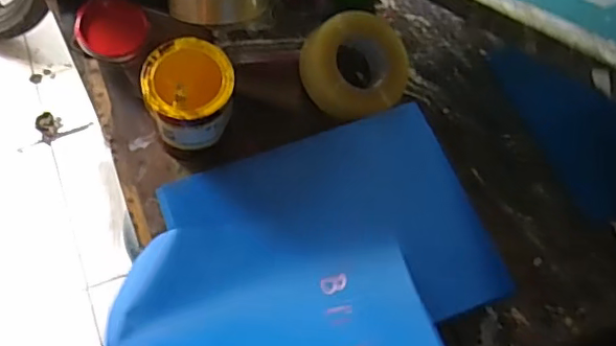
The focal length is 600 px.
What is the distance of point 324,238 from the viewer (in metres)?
0.737

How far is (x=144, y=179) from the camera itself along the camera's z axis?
2.624 ft

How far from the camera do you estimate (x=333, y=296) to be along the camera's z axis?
698mm

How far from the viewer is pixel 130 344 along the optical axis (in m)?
0.649

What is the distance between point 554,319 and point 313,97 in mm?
420

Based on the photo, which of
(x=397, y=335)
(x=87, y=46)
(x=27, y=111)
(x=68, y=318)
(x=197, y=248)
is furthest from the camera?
(x=27, y=111)

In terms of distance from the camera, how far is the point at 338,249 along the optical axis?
73.2 cm

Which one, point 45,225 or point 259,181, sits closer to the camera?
point 259,181

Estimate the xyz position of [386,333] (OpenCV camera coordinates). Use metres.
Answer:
(0.080, 0.169, 0.652)

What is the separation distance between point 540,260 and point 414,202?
0.674 ft

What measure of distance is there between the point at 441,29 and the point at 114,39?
1.633 ft

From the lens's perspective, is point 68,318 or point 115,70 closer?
point 115,70

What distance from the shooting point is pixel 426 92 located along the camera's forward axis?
0.898 metres

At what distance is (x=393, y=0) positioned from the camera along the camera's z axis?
37.57 inches

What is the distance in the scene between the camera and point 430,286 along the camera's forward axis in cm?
74.5

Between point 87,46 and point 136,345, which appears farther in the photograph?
point 87,46

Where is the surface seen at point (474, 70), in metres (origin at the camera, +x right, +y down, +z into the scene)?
(0.247, -0.156, 0.920)

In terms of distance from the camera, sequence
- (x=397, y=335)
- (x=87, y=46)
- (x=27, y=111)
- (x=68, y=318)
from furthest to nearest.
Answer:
(x=27, y=111)
(x=68, y=318)
(x=87, y=46)
(x=397, y=335)

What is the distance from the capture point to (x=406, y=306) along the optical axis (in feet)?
2.201

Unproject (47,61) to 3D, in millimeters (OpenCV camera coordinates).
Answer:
(-716, -307, 1564)

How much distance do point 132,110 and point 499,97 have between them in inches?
20.98

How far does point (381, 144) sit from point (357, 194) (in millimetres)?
75

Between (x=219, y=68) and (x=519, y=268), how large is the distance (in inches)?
18.59
